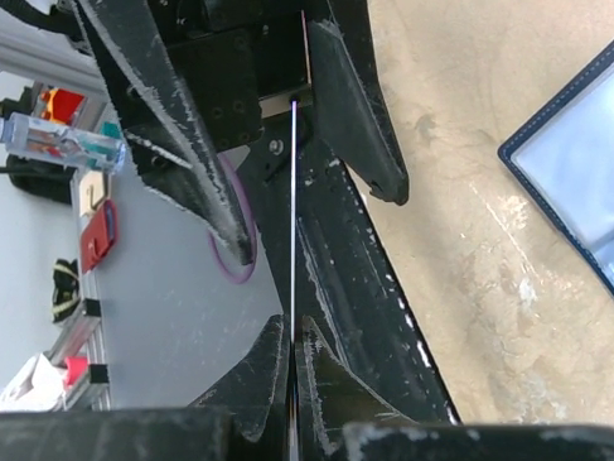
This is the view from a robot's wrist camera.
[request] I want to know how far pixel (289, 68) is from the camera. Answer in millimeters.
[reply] Depth: 220 millimeters.
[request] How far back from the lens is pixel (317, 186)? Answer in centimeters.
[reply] 41.3 centimeters or so.
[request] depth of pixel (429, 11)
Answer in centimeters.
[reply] I'd estimate 35.3 centimeters.
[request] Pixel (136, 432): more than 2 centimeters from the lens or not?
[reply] yes
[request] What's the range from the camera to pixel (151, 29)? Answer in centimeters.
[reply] I'd say 15.7 centimeters.
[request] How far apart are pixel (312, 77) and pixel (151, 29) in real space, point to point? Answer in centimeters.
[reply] About 7.4 centimeters.
